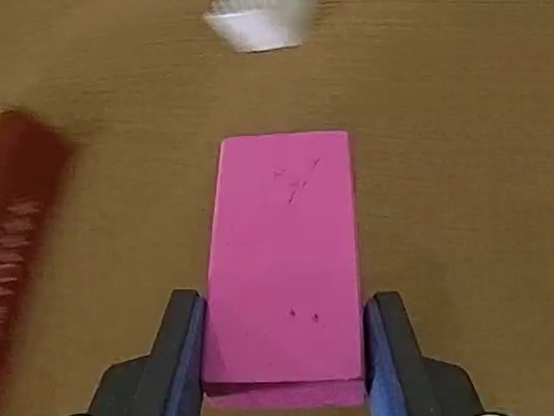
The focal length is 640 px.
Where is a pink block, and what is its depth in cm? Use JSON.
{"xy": [280, 334], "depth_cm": 10.8}
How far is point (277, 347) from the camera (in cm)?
10.7
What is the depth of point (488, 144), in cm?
22.2
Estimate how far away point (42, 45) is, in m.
0.52
